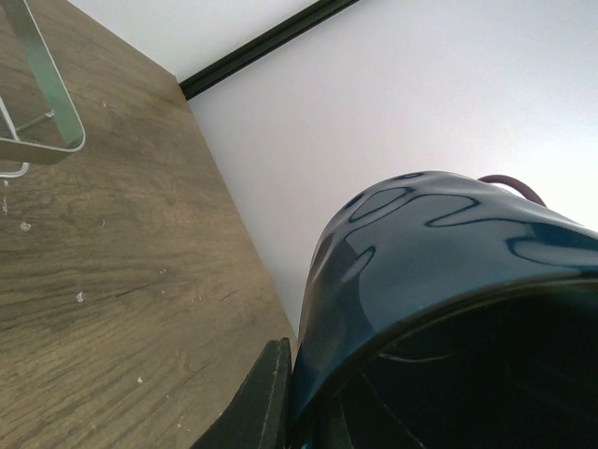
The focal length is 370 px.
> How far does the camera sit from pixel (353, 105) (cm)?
75.1
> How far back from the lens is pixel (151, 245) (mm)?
413
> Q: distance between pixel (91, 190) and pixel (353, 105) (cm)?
54.6
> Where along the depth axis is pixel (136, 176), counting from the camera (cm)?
45.0
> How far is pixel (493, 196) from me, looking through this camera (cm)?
8.8
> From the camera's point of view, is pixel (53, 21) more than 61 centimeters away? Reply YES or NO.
NO
